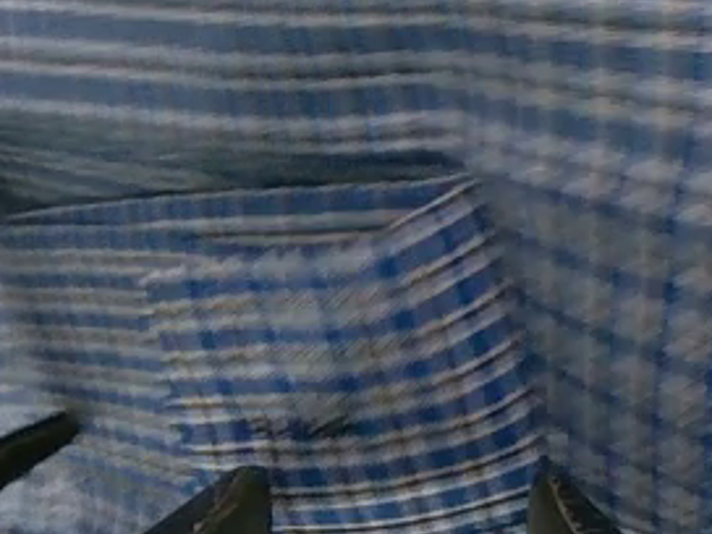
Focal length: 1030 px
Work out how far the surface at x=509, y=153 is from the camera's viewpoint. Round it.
roughly 13 cm
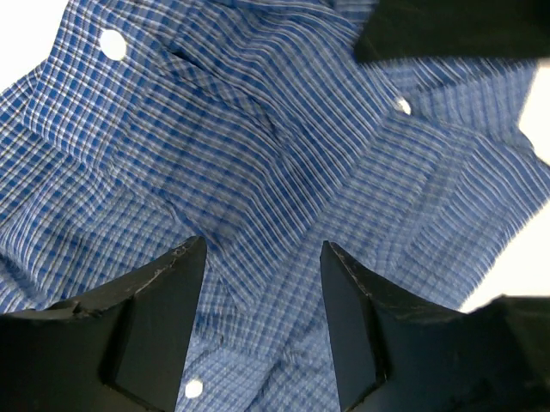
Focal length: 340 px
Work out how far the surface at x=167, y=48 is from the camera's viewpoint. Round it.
roughly 16 cm
